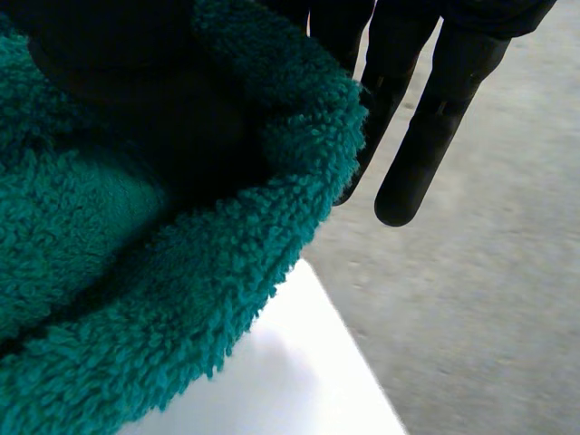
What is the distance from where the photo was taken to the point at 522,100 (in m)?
0.501

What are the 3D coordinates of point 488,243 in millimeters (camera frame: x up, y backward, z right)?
(-44, -546, 310)

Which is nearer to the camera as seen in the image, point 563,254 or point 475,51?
point 475,51

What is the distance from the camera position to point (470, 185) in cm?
52.0

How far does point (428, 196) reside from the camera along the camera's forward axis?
514 mm

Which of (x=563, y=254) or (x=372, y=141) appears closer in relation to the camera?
(x=372, y=141)

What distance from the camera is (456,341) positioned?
1.901ft

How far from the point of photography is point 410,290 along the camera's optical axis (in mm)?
546

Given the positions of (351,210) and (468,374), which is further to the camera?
(468,374)

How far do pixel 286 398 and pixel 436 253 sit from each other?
1.385ft

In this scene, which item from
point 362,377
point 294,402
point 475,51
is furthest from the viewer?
point 362,377

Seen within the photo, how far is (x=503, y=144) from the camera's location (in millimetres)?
512

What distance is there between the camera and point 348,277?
0.527m

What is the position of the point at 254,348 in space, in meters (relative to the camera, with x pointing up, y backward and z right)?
(-0.081, -0.215, -0.020)

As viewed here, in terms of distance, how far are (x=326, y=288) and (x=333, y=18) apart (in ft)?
1.473

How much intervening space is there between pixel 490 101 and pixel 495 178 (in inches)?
4.41

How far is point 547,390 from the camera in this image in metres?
0.630

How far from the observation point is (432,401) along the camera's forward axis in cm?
60.2

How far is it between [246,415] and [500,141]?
1.698 ft

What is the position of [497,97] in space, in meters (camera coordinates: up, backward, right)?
(0.164, -0.495, 0.294)

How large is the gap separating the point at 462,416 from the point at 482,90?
0.543 m

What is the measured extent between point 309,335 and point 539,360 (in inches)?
22.52

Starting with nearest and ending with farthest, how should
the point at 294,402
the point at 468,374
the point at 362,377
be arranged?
the point at 294,402
the point at 362,377
the point at 468,374
